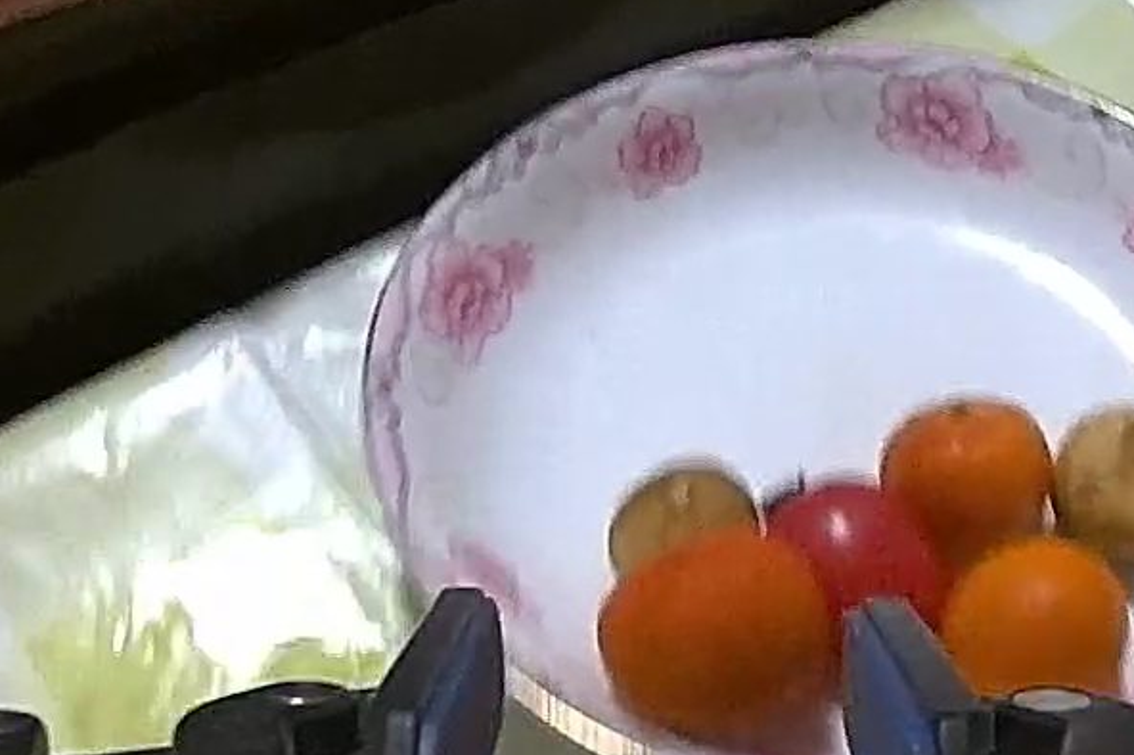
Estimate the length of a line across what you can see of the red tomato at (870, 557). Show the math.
True size: about 3.0 cm
Opposite edges: (809, 489), (928, 622)
Size in pixels = sqrt((928 - 809)^2 + (622 - 489)^2) = 178 px
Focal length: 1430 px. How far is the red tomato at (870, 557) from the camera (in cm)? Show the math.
Distance = focal length * true size / size in pixels = 1430 * 3.0 / 178 = 24.1 cm
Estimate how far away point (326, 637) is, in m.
0.249
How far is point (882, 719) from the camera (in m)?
0.128
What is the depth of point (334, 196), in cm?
31.3
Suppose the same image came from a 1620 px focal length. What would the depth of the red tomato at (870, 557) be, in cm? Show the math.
Distance = focal length * true size / size in pixels = 1620 * 3.0 / 178 = 27.3 cm
